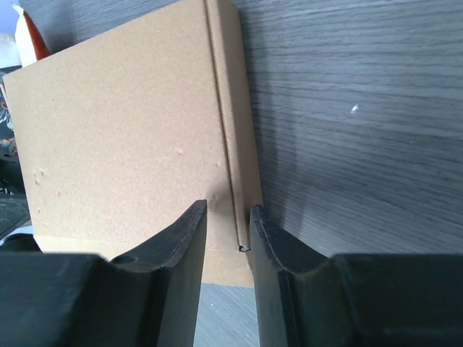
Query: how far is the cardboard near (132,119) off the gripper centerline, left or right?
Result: 0.057 m left
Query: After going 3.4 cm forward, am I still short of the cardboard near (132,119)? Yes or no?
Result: yes
